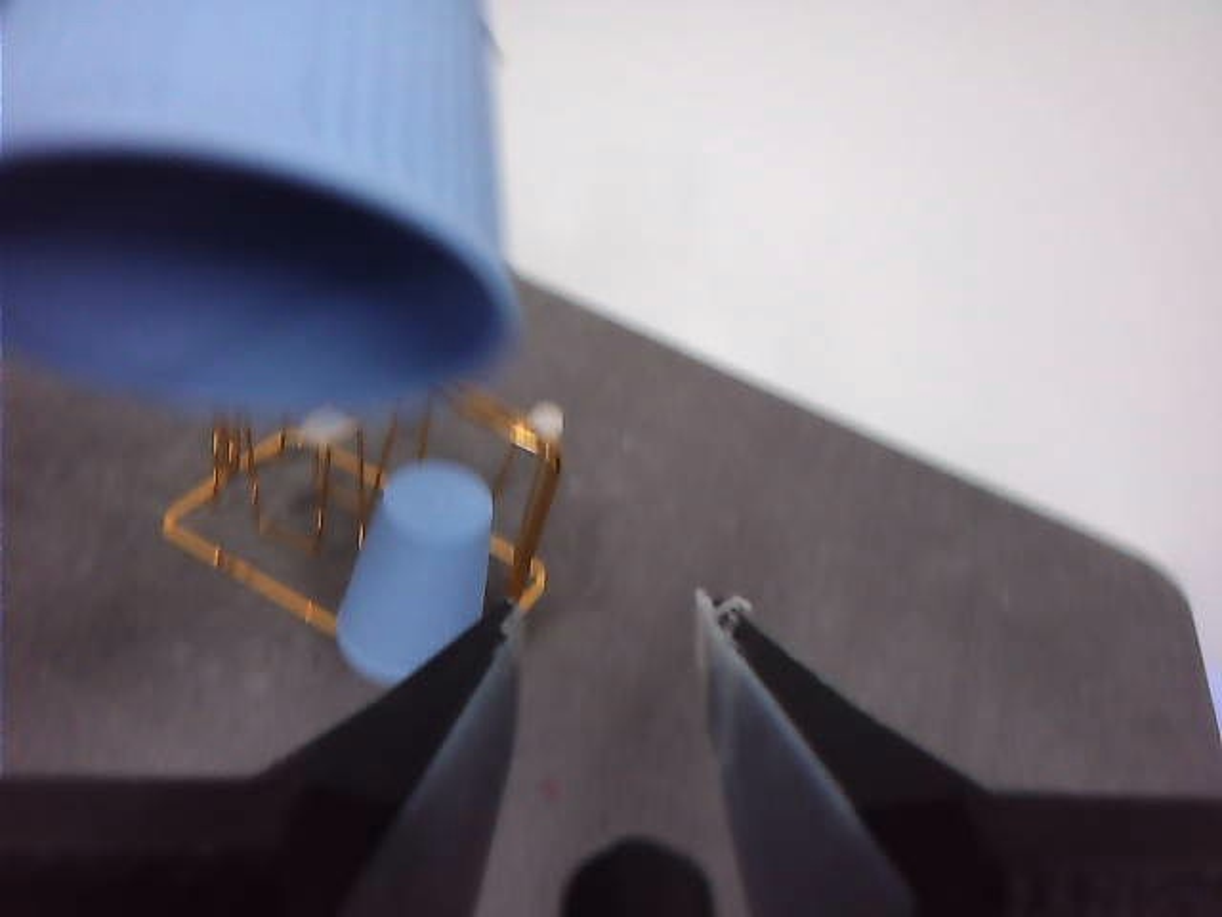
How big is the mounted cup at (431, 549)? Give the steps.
True size ≈ 12.8 cm
Endpoints: (384, 681), (462, 466)
Size in the image = √((462 − 384)² + (681 − 466)²) = 229 px
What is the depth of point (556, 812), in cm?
49.1
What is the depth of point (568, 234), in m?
0.879
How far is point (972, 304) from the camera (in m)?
0.788
